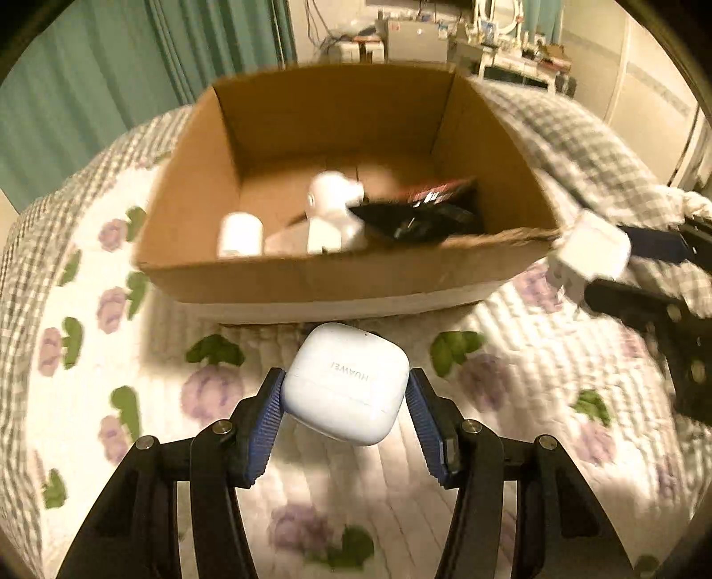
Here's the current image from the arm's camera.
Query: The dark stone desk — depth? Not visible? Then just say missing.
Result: missing
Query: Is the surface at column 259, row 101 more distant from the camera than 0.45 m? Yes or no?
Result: No.
